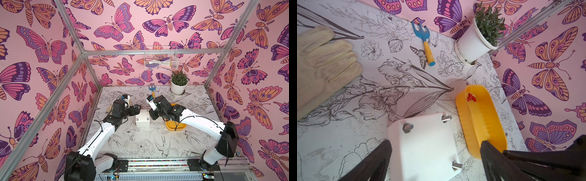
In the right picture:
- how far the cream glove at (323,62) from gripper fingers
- ~11.4 inches.
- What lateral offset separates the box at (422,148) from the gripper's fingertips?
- 0.9 inches left.
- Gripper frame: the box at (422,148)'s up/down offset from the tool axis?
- 2.8 inches down.
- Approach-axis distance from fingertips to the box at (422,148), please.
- ~1.8 inches.
